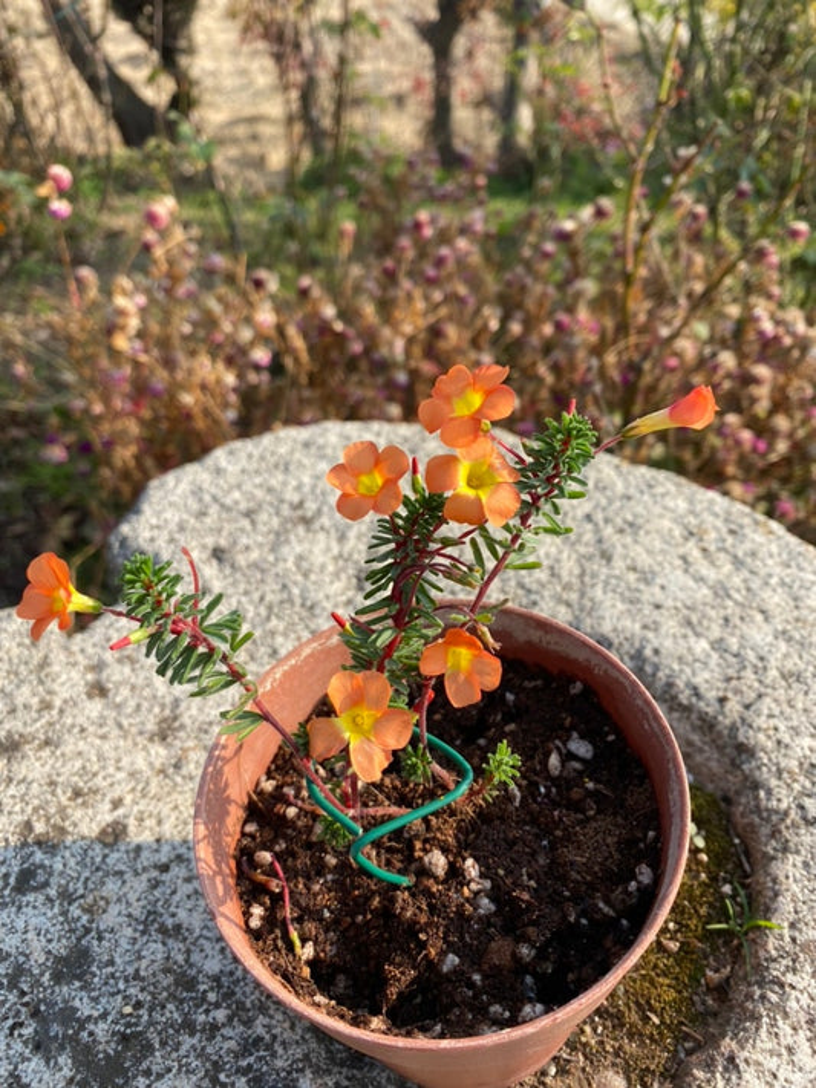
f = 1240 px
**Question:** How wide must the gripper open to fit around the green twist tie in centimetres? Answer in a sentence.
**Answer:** Side to side, the width of the green twist tie is about 3.5 cm.

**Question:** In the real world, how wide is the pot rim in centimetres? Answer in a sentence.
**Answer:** A grasp on the pot rim requires a jaw opening of about 11.5 cm.

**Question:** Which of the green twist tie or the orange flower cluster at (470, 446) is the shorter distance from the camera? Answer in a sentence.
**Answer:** The nearer to the camera, of the green twist tie and the orange flower cluster at (470, 446), is the orange flower cluster.

